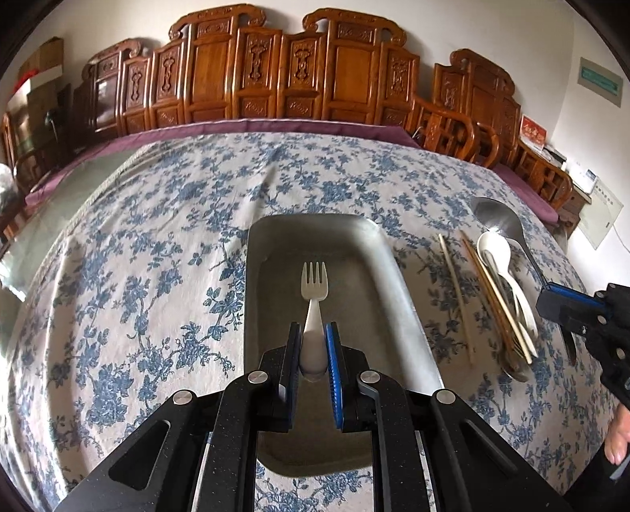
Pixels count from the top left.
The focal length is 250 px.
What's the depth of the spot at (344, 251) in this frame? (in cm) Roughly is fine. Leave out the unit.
26
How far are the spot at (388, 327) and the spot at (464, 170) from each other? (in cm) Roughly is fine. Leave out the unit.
57
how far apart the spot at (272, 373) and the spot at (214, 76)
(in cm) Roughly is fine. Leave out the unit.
133
